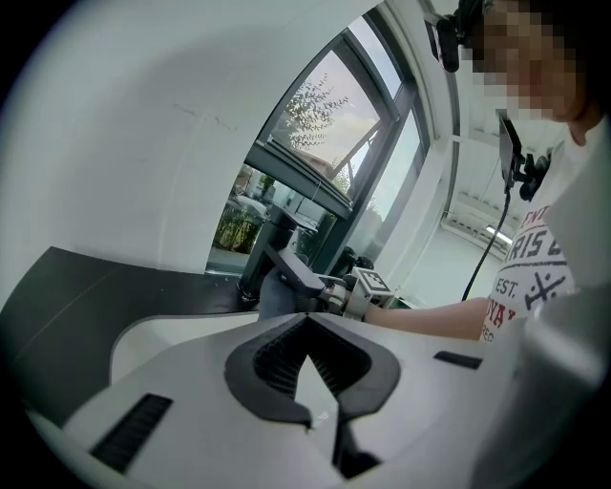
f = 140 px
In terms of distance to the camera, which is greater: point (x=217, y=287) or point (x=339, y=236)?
Point (x=339, y=236).

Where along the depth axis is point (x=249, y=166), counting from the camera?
0.543 meters.

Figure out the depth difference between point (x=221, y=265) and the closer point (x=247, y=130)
0.524 meters.

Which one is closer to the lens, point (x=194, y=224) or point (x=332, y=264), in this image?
Point (x=194, y=224).

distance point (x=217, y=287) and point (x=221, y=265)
0.573 meters.

